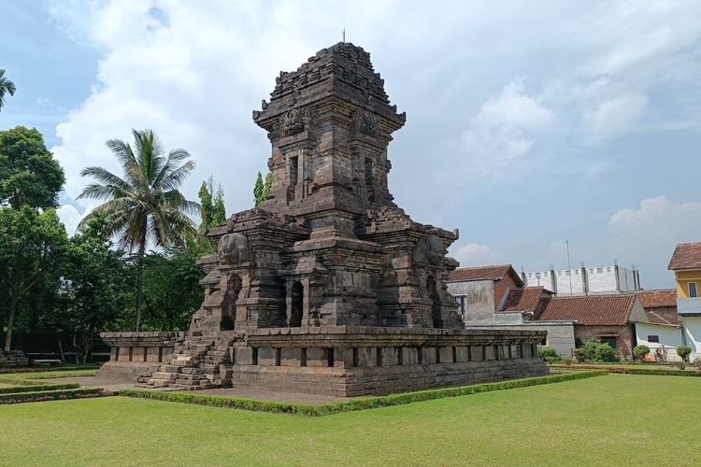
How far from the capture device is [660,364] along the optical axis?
97.6 ft

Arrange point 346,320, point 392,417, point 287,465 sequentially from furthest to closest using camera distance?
1. point 346,320
2. point 392,417
3. point 287,465

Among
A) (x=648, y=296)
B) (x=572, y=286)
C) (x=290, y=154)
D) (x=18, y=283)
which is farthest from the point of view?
(x=572, y=286)

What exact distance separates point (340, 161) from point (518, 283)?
2615cm

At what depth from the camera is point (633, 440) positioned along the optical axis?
861 cm

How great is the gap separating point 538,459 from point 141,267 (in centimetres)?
2796

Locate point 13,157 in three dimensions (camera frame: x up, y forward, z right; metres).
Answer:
(4.66, 35.84, -20.60)

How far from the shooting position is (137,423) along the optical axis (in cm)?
1002

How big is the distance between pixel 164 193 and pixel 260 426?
85.6 ft

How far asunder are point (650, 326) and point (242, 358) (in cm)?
2847

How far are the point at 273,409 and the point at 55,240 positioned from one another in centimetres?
2097

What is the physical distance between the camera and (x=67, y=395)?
1384 cm

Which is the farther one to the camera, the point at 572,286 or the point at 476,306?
the point at 572,286

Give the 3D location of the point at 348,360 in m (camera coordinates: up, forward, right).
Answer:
(-2.92, 13.53, -0.05)

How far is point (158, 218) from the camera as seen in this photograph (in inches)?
1302

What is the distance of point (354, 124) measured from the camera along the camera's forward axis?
71.0 feet

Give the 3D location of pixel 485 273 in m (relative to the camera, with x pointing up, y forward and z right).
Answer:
(-2.76, 40.75, 9.39)

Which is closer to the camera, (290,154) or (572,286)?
(290,154)

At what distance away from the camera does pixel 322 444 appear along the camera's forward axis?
26.8 ft

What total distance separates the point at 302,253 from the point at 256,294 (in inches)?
77.1

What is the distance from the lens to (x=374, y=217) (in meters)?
20.0

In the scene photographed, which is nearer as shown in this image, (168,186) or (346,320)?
(346,320)

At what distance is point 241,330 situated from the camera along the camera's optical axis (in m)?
17.6
